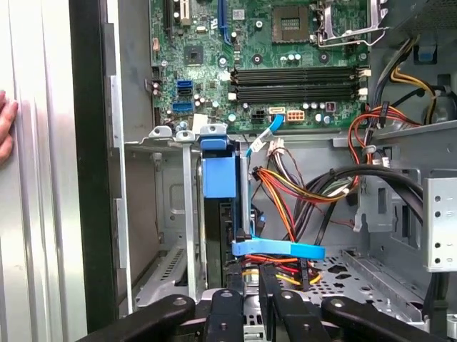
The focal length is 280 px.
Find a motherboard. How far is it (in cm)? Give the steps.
Position in the image: (238, 63)
Edge pixels: (152, 66), (365, 66)
Size in pixels = 365 - 152 = 213 px
Actual size ≈ 23.6 cm
Depth = focal length · actual size / size in pixels = 280 · 23.6 / 213 = 31.0 cm
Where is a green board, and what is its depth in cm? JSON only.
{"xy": [210, 78], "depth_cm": 32.3}
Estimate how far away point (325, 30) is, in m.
0.311
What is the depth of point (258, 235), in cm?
31.9
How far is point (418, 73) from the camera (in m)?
0.327
